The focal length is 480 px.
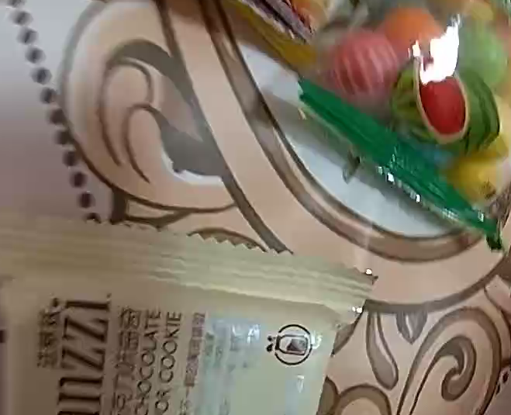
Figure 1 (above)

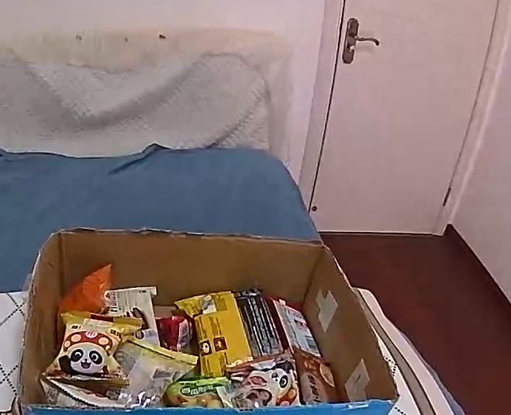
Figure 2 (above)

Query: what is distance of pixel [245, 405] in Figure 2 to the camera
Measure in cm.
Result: About 40.2 cm.
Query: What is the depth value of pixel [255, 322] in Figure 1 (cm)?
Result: That's 7.5 cm.
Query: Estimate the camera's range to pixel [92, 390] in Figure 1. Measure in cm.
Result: It's 6.8 cm away.
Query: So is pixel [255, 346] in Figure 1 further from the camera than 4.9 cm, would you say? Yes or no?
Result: Yes
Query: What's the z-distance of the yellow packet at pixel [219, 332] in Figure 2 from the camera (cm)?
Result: Around 49.0 cm.
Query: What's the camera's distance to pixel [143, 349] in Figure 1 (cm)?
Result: It's roughly 7.0 cm from the lens.
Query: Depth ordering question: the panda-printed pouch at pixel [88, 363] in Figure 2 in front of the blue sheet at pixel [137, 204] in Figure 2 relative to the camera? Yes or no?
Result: Yes
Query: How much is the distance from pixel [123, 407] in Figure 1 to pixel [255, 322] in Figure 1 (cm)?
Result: About 2.6 cm.
